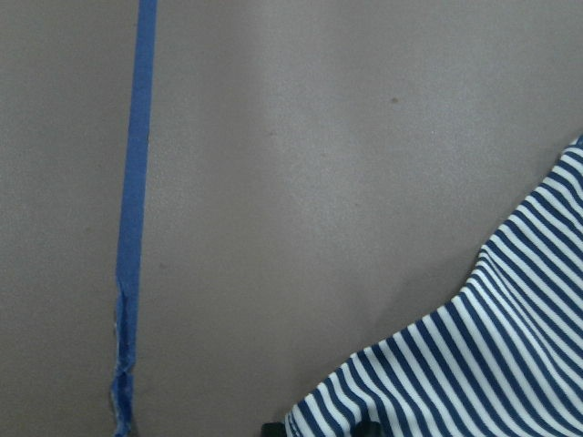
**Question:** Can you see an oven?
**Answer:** no

**Question:** Locate the striped cloth and estimate the distance from the camera (metres).
**Answer:** <474, 365>, 0.161 m

